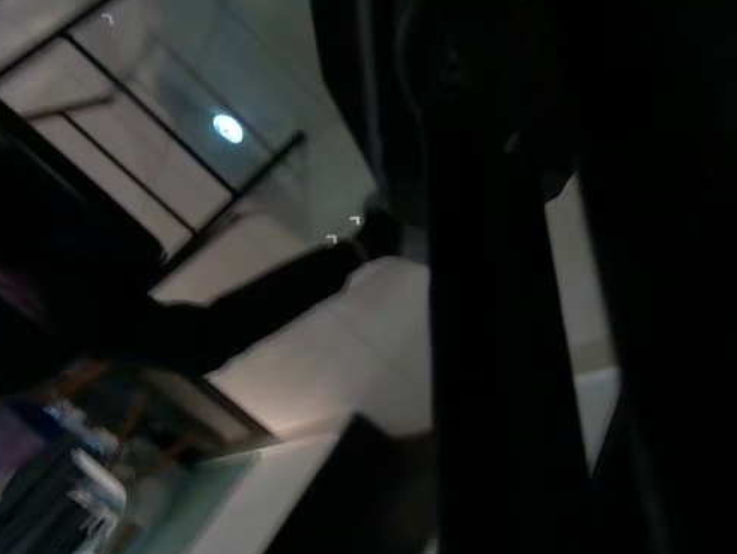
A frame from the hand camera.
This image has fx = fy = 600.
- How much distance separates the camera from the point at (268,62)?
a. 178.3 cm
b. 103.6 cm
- b
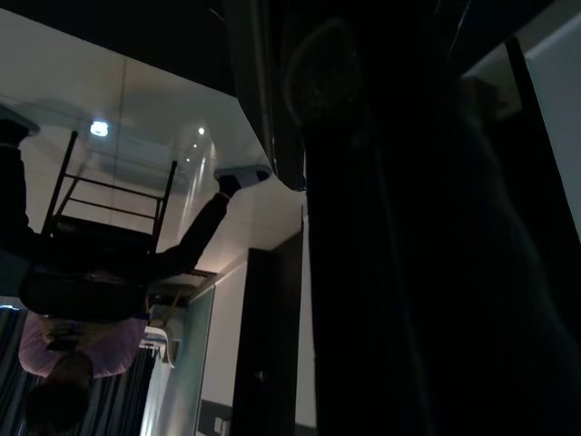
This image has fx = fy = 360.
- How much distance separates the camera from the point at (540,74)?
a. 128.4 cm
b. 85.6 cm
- b
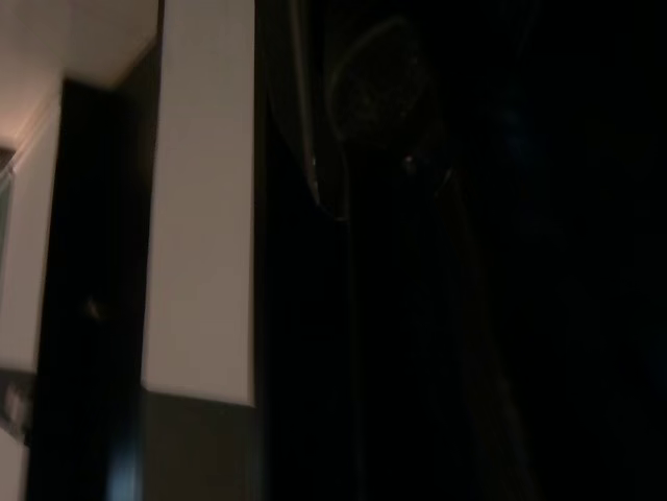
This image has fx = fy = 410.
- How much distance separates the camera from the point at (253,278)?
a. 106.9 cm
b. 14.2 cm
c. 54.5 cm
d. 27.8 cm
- c
